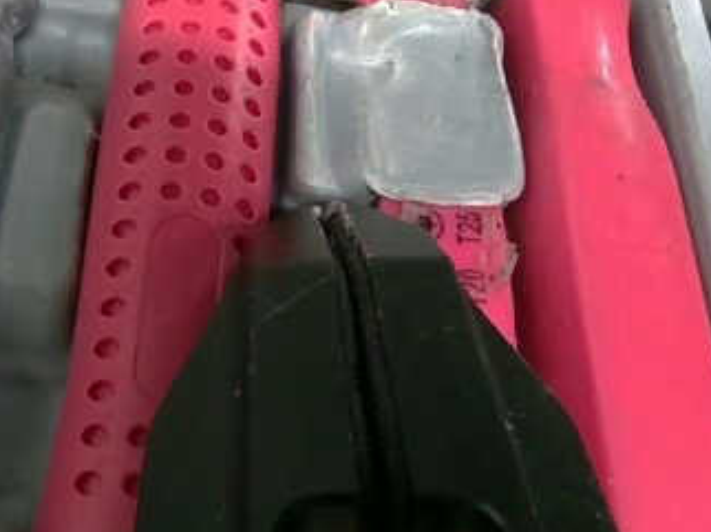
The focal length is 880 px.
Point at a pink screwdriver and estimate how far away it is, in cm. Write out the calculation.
Position in the image: (182, 190)
Opposite edges: (99, 158), (270, 188)
Size in pixels = √((270 − 99)² + (188 − 158)²) = 174 px
True size ≈ 2.0 cm
Depth = focal length × true size ÷ size in pixels = 880 × 2.0 ÷ 174 = 10.1 cm
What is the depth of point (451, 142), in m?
0.11
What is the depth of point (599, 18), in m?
0.12
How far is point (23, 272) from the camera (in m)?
0.10
